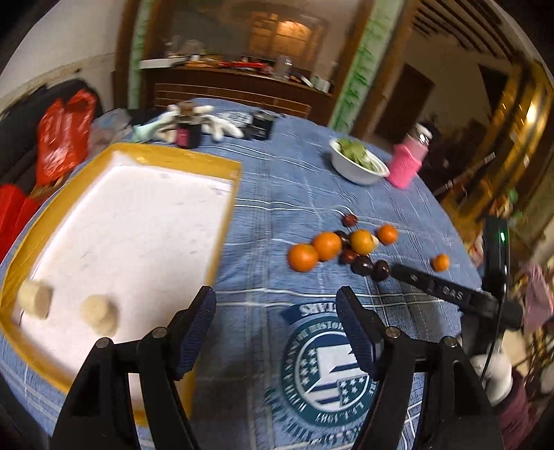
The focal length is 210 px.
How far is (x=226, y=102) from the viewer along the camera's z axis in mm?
611

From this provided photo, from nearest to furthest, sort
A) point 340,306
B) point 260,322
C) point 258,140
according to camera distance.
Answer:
point 340,306
point 260,322
point 258,140

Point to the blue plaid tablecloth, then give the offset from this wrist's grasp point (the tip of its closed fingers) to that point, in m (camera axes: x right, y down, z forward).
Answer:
(277, 187), offset (0.002, -0.109, 0.211)

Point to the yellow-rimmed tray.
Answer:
(229, 194)

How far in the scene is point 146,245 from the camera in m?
0.207

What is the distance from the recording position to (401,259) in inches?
12.19

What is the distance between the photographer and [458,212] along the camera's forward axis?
1.573m

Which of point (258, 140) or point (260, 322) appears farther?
point (258, 140)

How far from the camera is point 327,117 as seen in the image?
113.5 cm

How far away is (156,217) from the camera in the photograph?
0.236 meters

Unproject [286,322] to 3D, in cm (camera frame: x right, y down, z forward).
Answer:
(1.0, 8.6, 19.2)

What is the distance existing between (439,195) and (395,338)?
2.519 meters

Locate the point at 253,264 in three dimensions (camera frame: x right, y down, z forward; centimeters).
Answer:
(-2.4, 3.4, 22.7)

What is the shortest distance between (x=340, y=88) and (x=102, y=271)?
1.347 m

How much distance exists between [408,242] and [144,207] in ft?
1.459

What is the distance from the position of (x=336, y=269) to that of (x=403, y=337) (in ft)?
0.635

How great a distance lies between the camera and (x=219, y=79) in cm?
93.9

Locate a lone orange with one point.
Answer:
[440, 262]

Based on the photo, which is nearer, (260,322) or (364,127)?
(260,322)

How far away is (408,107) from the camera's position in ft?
11.345
